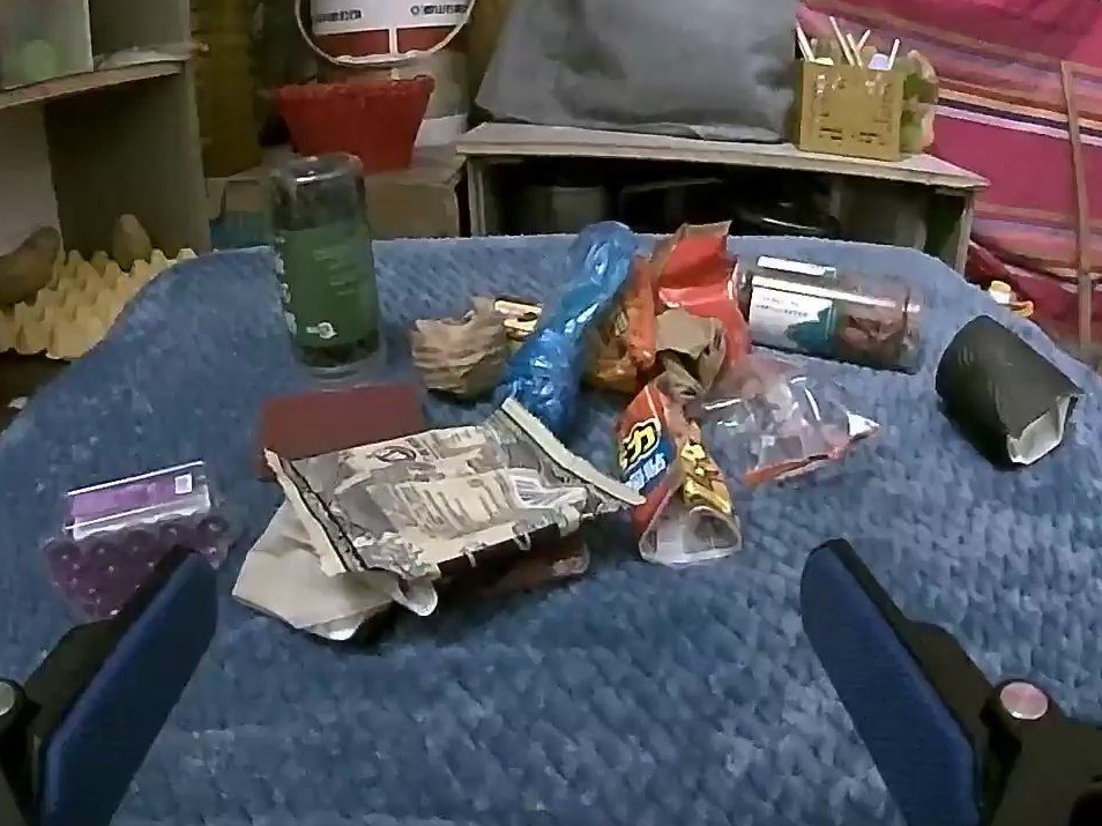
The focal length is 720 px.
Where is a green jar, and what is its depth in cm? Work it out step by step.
Pixel: (326, 268)
Edges: (312, 156), (337, 367)
Size in pixels = sqrt((337 - 312)^2 + (367 - 156)^2) = 212 px
True size: about 12.1 cm
Distance from the camera = focal length * true size / size in pixels = 720 * 12.1 / 212 = 41.1 cm
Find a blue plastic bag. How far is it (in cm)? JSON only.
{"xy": [570, 334], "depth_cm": 36.0}
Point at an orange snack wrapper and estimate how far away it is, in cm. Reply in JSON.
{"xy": [648, 466], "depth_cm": 30.0}
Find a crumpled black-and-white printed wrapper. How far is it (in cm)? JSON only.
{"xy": [441, 500], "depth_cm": 25.5}
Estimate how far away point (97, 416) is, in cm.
37.5
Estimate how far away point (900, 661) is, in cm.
7.0
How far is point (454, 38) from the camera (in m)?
1.093
